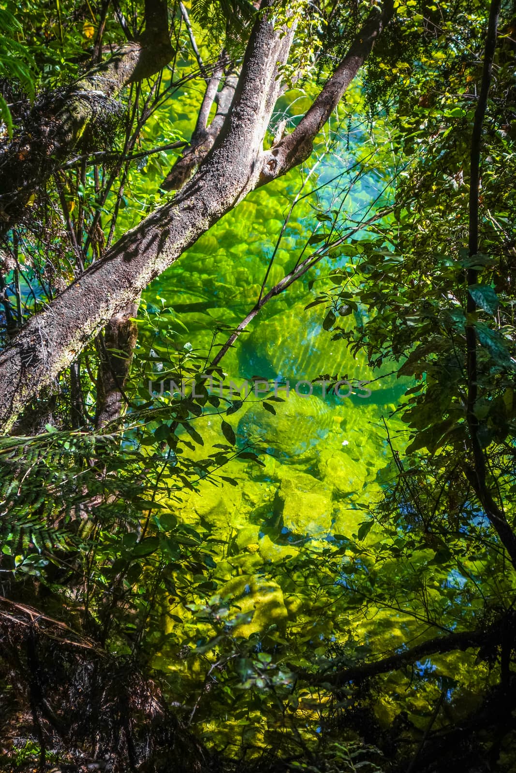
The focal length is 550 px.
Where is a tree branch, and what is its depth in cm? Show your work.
Pixel: (405, 657)
Endpoints: (304, 680), (499, 631)
Size in pixels = √((499 − 304)² + (680 − 631)²) = 201 px
Actual size ≈ 90.0 cm
Distance from the camera = focal length × actual size / size in pixels = 550 × 90.0 / 201 = 246.3 cm
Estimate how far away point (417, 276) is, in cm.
298.6
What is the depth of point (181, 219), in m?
2.99
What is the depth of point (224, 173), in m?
3.05
